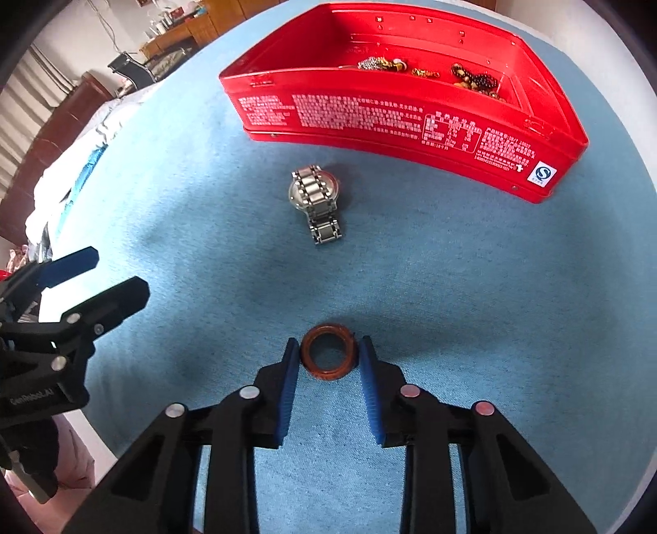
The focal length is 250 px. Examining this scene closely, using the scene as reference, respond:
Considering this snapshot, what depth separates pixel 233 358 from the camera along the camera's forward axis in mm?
129

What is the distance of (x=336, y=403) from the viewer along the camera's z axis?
11.6 centimetres

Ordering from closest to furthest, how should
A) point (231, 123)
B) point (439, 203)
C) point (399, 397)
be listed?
point (399, 397)
point (439, 203)
point (231, 123)

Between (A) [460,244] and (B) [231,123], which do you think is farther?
(B) [231,123]

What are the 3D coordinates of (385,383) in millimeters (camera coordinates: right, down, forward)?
(21, 37, 84)

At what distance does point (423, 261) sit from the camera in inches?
5.12

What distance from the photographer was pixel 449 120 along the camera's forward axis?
107 mm

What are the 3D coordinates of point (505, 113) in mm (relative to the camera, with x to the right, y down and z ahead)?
(91, -85, 84)

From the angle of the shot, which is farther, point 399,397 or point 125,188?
point 125,188

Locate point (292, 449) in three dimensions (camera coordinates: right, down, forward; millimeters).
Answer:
(-19, 89, 111)

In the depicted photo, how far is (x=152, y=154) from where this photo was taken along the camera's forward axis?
0.21 metres

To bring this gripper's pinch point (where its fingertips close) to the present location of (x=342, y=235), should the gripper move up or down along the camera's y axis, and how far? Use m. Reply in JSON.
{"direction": "up", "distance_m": 0.062}

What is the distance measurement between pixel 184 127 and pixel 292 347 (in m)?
0.26

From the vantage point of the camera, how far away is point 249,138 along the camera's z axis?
0.18m

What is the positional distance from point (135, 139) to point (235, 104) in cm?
23.6

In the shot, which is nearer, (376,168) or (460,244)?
(460,244)

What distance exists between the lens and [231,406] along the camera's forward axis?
0.223 ft

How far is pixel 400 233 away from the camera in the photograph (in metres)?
0.14

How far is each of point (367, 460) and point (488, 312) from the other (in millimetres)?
101

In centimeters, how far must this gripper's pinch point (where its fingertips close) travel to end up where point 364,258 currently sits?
5.2

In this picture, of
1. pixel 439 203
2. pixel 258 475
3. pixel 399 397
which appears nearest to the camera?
pixel 399 397

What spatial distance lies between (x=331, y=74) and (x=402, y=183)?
0.263 feet

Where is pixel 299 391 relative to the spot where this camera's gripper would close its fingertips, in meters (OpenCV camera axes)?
(-0.016, 0.020, -0.009)

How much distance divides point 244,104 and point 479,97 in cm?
14.9

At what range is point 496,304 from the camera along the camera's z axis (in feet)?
0.38

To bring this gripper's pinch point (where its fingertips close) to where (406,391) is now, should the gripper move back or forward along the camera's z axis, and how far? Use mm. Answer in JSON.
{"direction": "back", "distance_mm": 53}

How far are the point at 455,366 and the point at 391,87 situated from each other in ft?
0.49
